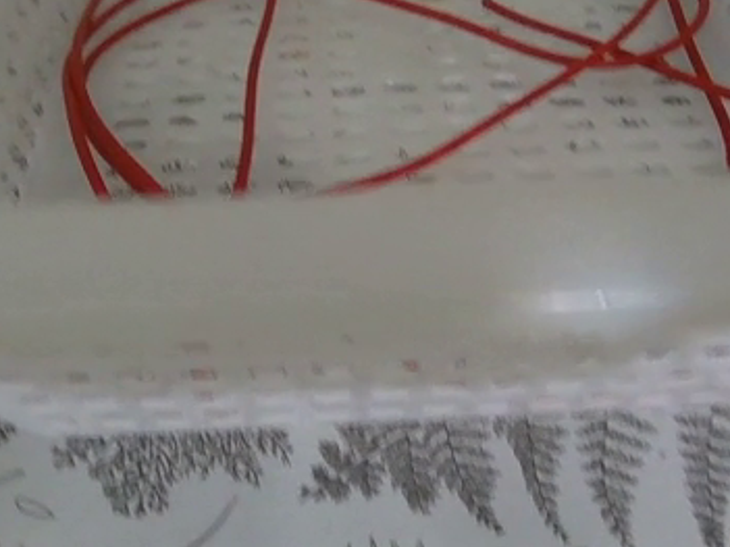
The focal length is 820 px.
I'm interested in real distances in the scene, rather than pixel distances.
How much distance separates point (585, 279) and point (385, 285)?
0.018 m

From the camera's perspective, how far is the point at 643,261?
7.3cm

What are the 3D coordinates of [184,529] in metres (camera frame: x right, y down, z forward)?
(-0.036, 0.051, 0.164)

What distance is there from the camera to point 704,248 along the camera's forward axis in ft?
0.241

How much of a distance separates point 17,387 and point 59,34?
141 mm

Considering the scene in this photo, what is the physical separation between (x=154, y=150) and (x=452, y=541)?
0.428 ft

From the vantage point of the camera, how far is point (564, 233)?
74 millimetres

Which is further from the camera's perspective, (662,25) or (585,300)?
(662,25)

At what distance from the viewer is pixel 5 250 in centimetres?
7.3

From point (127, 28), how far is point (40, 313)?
0.206m

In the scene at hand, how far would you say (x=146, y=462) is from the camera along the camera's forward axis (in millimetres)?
172

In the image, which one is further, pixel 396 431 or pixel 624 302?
pixel 396 431

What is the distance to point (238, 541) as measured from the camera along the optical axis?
16.3 cm

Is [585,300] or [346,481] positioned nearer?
[585,300]

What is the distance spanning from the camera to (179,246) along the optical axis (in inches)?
2.90

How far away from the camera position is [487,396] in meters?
0.160

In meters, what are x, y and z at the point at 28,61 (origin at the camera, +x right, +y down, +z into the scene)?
(-0.091, -0.057, 0.212)

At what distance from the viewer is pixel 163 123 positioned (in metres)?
0.231

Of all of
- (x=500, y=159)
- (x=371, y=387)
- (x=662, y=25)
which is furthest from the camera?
(x=662, y=25)

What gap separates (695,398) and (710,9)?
0.138 meters

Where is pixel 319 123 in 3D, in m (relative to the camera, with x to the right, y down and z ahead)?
(-0.013, -0.043, 0.233)

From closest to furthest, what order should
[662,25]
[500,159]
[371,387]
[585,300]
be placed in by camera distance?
[585,300], [371,387], [500,159], [662,25]
